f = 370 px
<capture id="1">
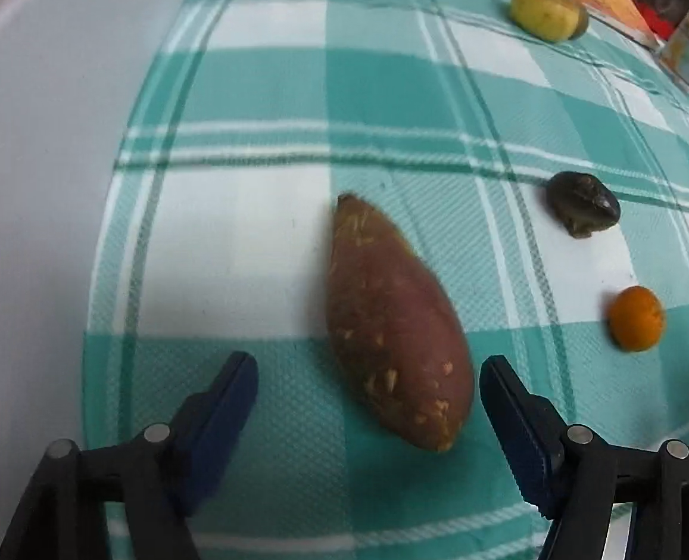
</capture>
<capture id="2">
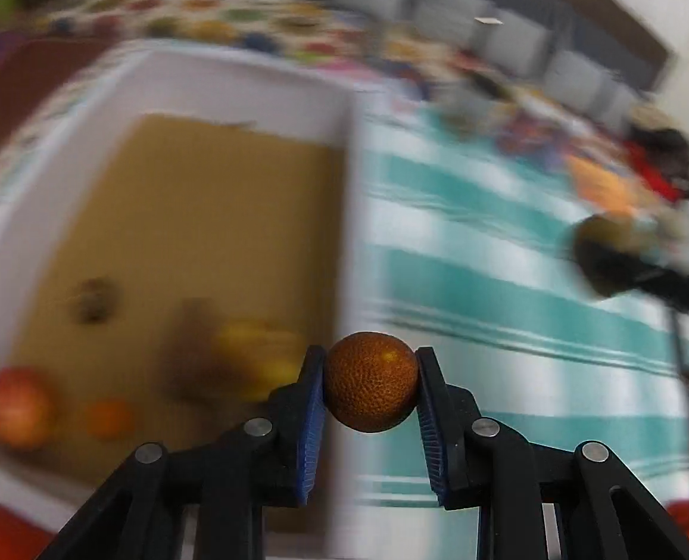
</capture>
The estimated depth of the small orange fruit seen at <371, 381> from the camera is 11 cm.
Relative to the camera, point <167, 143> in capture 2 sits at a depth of 40 cm.
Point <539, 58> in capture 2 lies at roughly 113 cm from the camera.
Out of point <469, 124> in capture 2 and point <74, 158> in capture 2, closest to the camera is point <74, 158> in capture 2.
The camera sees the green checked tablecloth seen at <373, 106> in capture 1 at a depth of 18 cm.
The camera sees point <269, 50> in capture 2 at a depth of 76 cm.
